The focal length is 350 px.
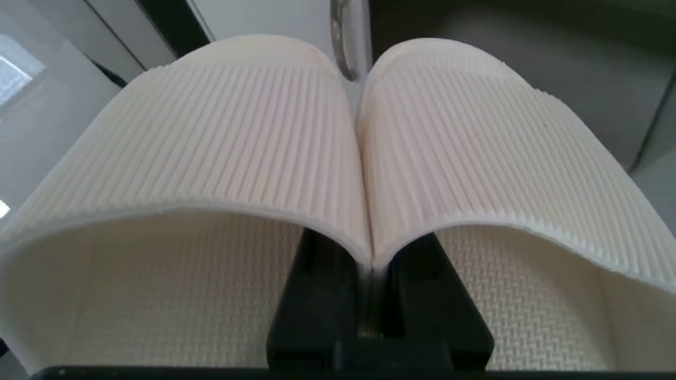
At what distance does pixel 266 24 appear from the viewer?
42.7cm

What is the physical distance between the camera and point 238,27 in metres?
0.471

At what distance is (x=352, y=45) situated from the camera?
364 mm
